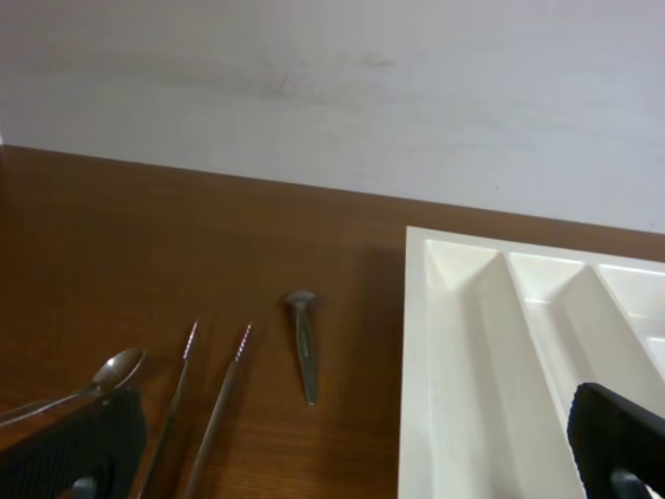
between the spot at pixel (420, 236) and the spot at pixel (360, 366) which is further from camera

The farther one is the spot at pixel (420, 236).

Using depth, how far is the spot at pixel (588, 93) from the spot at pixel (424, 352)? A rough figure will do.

Approximately 43 cm.

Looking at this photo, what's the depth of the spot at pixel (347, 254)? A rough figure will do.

It's 47 cm away.

